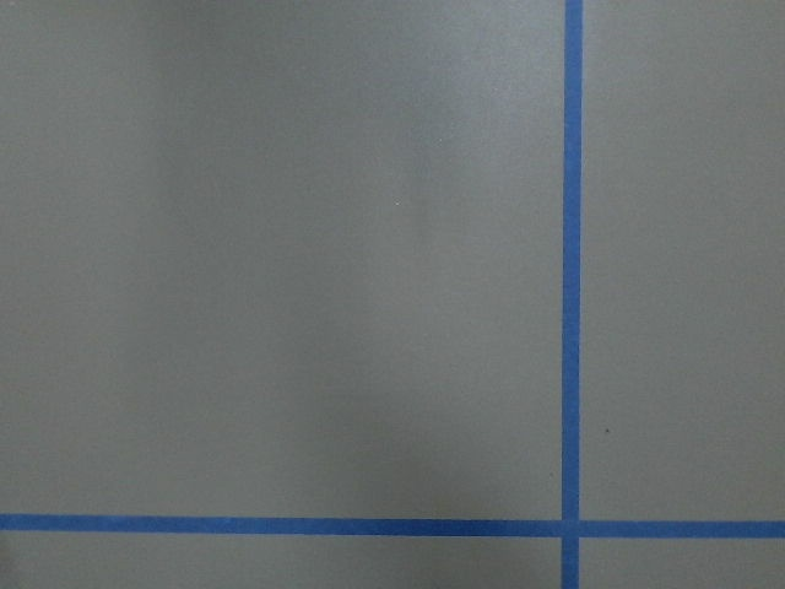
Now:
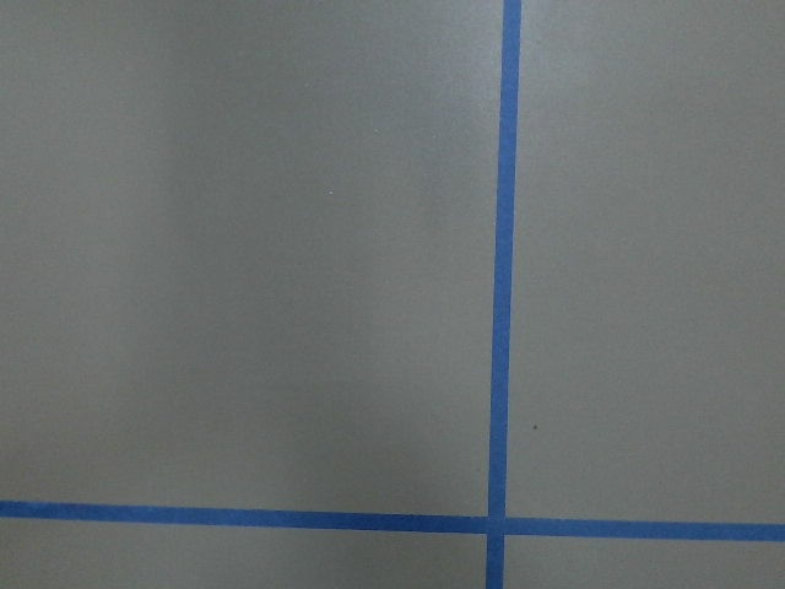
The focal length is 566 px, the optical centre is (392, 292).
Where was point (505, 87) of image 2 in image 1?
[569, 92]
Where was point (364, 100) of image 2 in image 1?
[428, 109]
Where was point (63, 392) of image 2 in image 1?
[138, 406]
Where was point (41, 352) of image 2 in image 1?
[115, 368]
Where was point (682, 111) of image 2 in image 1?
[749, 110]
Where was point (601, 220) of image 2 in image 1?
[669, 223]
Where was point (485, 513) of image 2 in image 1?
[558, 517]
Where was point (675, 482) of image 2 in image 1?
[748, 483]
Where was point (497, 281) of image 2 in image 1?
[565, 287]
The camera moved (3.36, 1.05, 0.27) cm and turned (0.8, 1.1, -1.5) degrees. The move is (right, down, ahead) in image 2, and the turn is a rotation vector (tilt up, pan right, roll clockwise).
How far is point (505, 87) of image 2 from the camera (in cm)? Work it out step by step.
Match in image 1: (569, 92)
Lens distortion: small
Corrected for the turn = (569, 92) rotated by (-0.8, -1.1, 1.5) degrees = (561, 106)
Shift in x = 561 - 505 = 56 px
Pixels from centre = 561 - 392 = 169 px
Depth = (focal length * move right - pixels from centre * move ahead) / shift = (566 * 3.36 - 169 * 0.27) / 56 = (1901.76 - 45.63) / 56 = 1856.13 / 56 = 33.1 cm
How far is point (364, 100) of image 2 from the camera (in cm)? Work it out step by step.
Match in image 1: (428, 109)
Lens distortion: small
Corrected for the turn = (428, 109) rotated by (-0.8, -1.1, 1.5) degrees = (422, 119)
Shift in x = 422 - 364 = 58 px
Pixels from centre = 422 - 392 = 30 px
Depth = (focal length * move right - pixels from centre * move ahead) / shift = (566 * 3.36 - 30 * 0.27) / 58 = (1901.76 - 8.1) / 58 = 1893.66 / 58 = 32.6 cm
